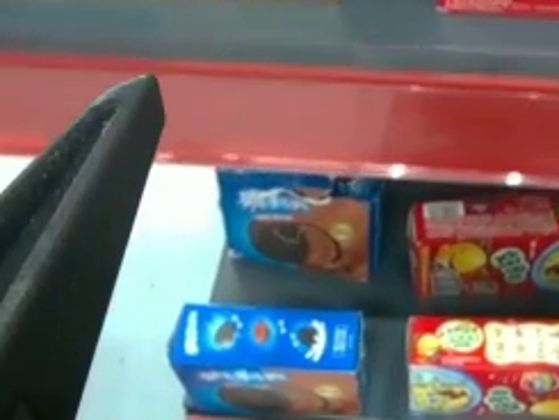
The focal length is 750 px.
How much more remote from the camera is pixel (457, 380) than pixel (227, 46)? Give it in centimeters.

26.3 centimeters

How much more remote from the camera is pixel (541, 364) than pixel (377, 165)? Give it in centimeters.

23.8 centimeters

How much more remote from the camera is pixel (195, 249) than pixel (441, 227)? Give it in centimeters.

70.5 centimeters

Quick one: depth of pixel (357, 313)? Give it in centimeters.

55.1 centimeters

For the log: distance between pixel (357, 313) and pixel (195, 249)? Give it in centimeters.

77.1 centimeters

